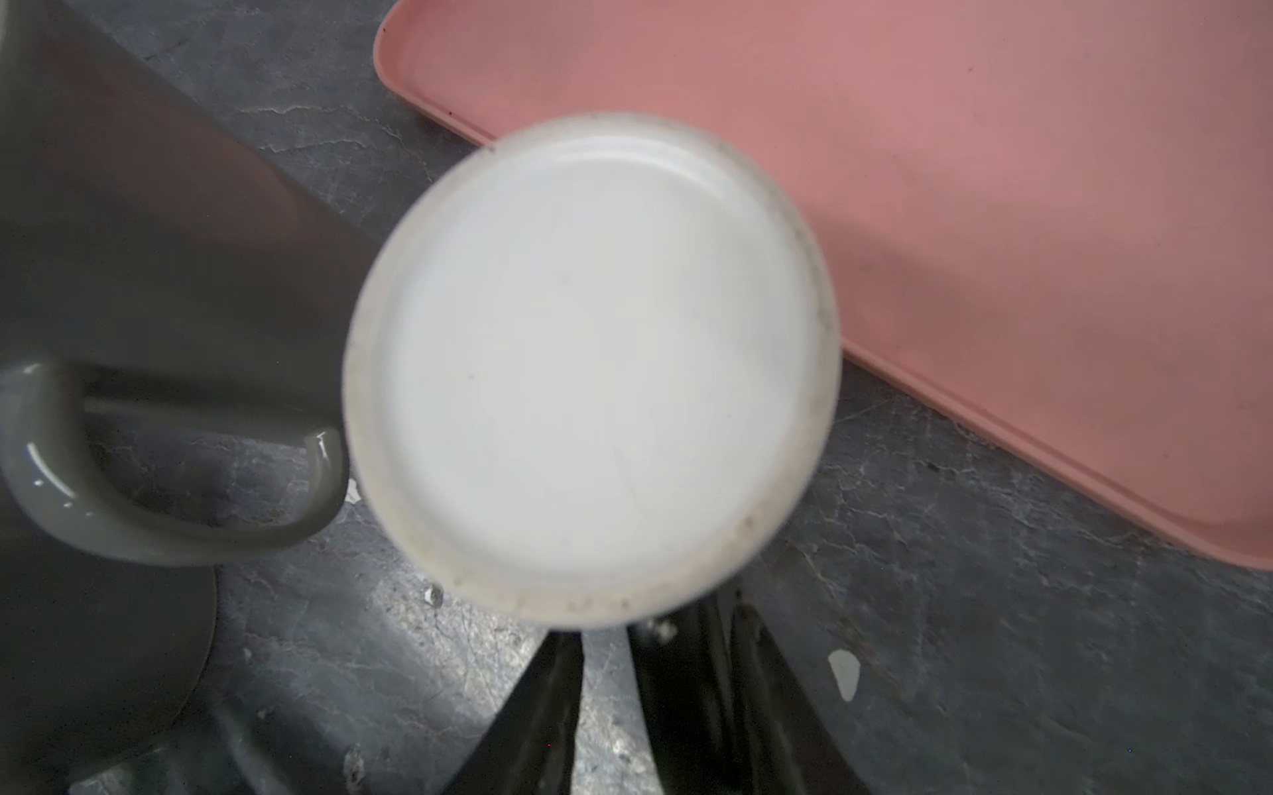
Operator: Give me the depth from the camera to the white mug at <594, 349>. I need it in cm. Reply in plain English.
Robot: The distance from the camera to the white mug at <594, 349> is 6.1cm.
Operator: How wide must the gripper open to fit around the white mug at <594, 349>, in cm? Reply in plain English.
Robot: Side to side, the width of the white mug at <594, 349> is about 6.8cm.
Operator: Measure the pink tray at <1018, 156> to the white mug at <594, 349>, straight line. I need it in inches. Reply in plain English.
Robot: As the crow flies, the pink tray at <1018, 156> to the white mug at <594, 349> is 7.4in.
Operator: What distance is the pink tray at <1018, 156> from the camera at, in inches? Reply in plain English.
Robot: In camera coordinates, the pink tray at <1018, 156> has a depth of 6.4in.
